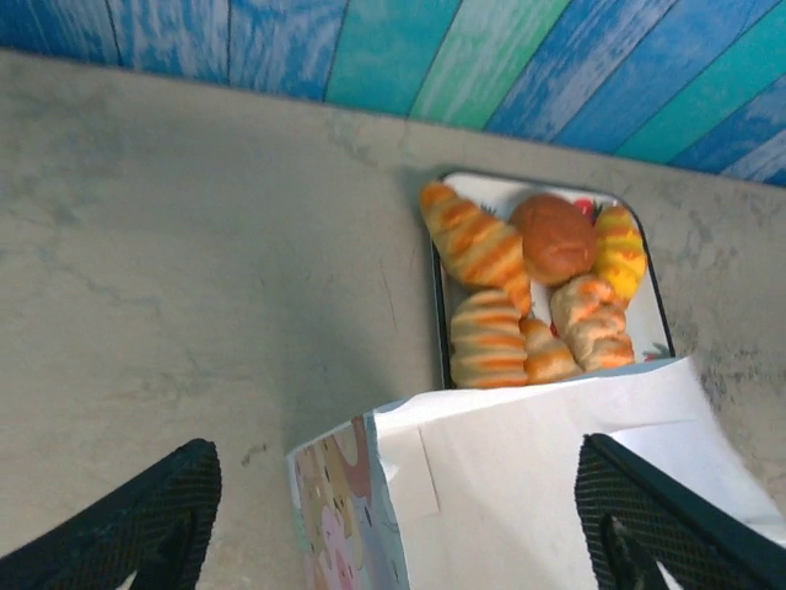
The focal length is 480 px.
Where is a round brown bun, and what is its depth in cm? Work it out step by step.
Location: (560, 240)
Endpoints: (540, 193), (571, 278)
Size in pixels = sqrt((571 - 540)**2 + (278 - 193)**2) = 90 px
Physical size ~ 9.2 cm
Depth = focal length * physical size / size in pixels = 480 * 9.2 / 90 = 49.1 cm
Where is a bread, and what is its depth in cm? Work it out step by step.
Location: (479, 248)
Endpoints: (423, 214), (529, 281)
Size in pixels = sqrt((529 - 423)**2 + (281 - 214)**2) = 125 px
Physical size ~ 11.5 cm
Depth = focal length * physical size / size in pixels = 480 * 11.5 / 125 = 44.2 cm
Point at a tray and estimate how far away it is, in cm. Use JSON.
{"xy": [498, 193], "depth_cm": 50.6}
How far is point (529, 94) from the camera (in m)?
0.52
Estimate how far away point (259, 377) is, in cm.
37.4
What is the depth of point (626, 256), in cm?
49.0
